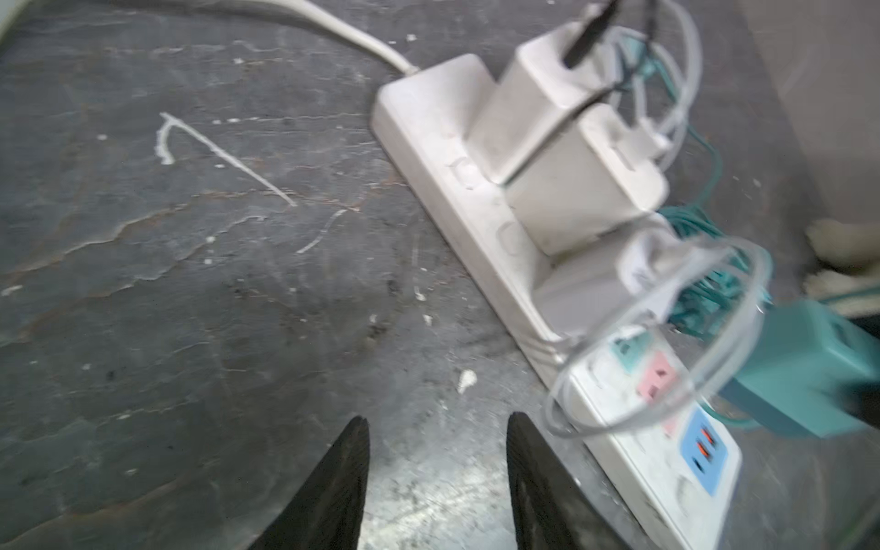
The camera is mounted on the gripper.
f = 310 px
Query: In which direction and by how much should the end effector translate sideways to align with the strip at (428, 124)?
Result: 0.4 cm to the left.
Query: From the tips of the fingers, how far is it to the plug at (805, 371)?
Result: 13.7 cm.
Query: From this vantage point, how far off is the strip at (428, 124)?
Result: 16.7 cm.
